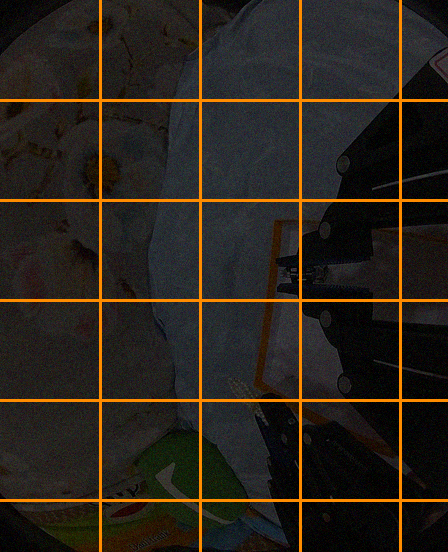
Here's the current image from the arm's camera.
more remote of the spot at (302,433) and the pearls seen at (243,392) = pearls seen at (243,392)
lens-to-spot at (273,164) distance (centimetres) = 22.7
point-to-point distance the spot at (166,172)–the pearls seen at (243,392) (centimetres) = 33.0
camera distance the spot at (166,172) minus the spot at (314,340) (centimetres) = 9.5
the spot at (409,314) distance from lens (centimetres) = 13.8
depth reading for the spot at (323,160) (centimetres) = 18.5
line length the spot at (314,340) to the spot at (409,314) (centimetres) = 11.0
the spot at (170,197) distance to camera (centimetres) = 31.1
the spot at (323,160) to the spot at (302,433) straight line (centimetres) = 23.4
